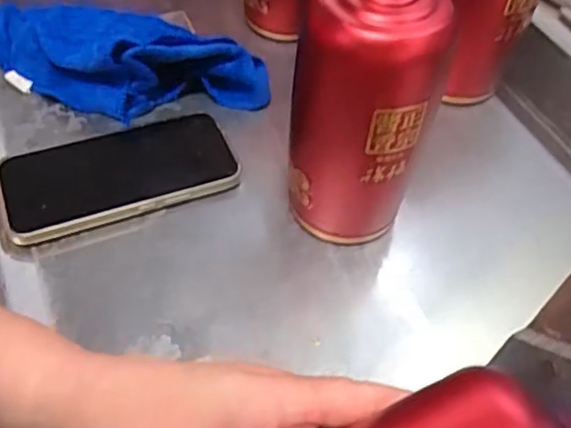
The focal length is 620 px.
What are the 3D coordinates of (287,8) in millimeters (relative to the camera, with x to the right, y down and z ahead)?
(1, -171, 506)

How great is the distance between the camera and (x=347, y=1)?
306 millimetres

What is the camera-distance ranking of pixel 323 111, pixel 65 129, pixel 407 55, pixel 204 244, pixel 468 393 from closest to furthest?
pixel 468 393 < pixel 407 55 < pixel 323 111 < pixel 204 244 < pixel 65 129

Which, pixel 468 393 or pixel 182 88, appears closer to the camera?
pixel 468 393

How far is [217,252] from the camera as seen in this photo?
0.41 metres

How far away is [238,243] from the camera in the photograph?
0.42m

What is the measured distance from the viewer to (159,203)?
0.42m

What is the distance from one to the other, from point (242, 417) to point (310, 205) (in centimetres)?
18.5

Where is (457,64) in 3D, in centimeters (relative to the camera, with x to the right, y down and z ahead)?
(13.4, -11.7, 47.5)

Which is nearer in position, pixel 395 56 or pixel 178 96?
pixel 395 56

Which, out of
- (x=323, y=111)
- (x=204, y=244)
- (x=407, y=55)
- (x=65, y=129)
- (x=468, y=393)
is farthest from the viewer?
(x=65, y=129)

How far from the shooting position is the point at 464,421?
22.2 cm

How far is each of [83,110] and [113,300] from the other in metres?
0.16

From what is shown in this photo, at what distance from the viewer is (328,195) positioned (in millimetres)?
381

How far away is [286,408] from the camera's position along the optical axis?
234 millimetres

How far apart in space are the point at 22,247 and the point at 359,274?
216 millimetres

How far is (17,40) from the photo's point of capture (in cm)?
48.9

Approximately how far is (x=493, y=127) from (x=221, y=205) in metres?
0.25

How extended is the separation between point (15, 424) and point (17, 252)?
0.597 feet

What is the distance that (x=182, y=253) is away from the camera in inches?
16.10

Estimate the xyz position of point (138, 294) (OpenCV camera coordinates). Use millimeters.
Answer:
(-93, 51, 395)

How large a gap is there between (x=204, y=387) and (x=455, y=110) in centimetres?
36.0
